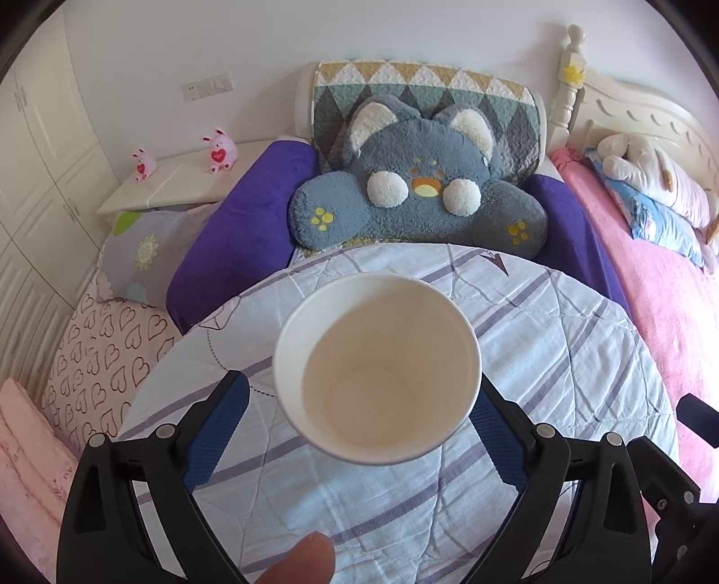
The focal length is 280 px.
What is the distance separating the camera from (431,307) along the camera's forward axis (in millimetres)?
108

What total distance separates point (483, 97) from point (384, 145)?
0.349 meters

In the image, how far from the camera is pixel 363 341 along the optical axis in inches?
4.90

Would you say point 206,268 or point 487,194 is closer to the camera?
point 206,268

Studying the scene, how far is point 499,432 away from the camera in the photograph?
77 mm

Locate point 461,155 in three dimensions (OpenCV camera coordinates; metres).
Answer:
(0.257, -0.335, 0.562)

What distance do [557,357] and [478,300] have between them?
85 mm

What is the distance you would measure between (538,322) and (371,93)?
0.714 m

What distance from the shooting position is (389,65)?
1.949ft

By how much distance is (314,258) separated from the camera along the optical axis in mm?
248

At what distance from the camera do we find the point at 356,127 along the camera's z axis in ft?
1.987

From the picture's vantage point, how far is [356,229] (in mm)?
658

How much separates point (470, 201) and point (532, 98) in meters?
0.462

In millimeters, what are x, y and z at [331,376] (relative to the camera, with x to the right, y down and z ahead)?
(-10, 37, 123)

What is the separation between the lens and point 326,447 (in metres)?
0.076

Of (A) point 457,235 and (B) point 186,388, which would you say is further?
(A) point 457,235

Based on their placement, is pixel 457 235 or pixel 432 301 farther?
pixel 457 235

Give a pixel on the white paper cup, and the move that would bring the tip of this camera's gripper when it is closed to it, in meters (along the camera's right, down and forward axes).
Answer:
[378,369], offset (0.012, 0.001, 0.001)
